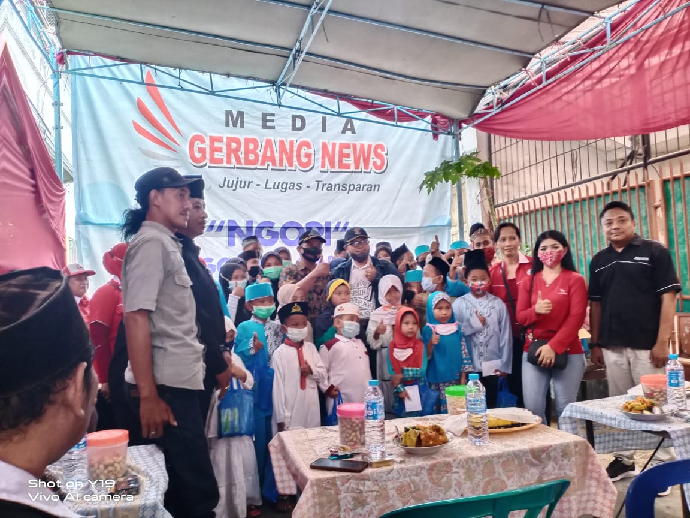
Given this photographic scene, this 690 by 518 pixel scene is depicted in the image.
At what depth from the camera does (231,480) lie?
307 centimetres

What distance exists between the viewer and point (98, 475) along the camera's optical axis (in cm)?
167

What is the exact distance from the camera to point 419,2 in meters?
4.27

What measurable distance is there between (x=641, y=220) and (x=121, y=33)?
20.5ft

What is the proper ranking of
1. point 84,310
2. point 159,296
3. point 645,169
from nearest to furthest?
1. point 159,296
2. point 84,310
3. point 645,169

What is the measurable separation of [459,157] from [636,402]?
4247 mm

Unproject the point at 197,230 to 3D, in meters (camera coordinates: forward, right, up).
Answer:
(2.92, -0.85, 0.17)

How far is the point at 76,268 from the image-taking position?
13.8 ft

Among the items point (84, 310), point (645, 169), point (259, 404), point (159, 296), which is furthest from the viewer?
point (645, 169)

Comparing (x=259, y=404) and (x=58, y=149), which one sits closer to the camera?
(x=259, y=404)

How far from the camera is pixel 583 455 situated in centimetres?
216

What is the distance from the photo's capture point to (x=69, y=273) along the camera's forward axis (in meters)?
4.04

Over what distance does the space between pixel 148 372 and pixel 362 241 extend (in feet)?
7.64

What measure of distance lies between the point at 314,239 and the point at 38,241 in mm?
2223

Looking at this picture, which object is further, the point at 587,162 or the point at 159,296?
the point at 587,162

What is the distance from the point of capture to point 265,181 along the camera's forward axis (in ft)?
21.9

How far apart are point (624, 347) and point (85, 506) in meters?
3.33

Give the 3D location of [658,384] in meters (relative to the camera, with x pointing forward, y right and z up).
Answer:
(2.52, 1.57, -0.63)

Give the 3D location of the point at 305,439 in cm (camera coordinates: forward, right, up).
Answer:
(225, -18, -80)

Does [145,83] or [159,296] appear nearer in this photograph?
[159,296]

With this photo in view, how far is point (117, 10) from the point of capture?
4555 millimetres

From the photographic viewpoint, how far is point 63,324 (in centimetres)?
83

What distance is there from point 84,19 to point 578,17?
4524 mm
